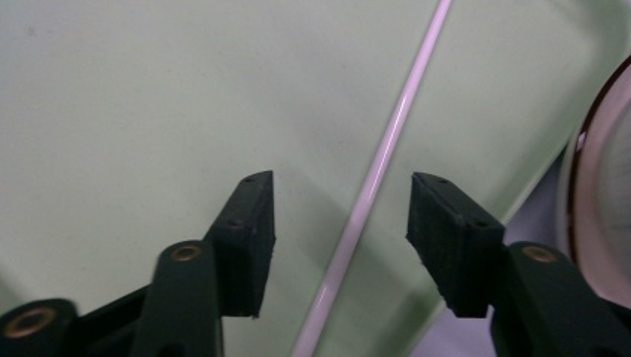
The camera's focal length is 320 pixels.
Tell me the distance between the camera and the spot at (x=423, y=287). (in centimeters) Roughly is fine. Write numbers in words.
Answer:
twelve centimetres
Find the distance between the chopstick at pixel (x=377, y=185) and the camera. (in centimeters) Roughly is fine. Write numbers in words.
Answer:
thirteen centimetres
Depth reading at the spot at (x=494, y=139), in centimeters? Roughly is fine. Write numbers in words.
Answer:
thirteen centimetres
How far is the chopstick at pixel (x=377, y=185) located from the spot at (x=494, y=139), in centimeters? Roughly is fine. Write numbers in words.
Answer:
five centimetres
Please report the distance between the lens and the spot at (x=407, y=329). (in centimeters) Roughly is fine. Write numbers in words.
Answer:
twelve centimetres
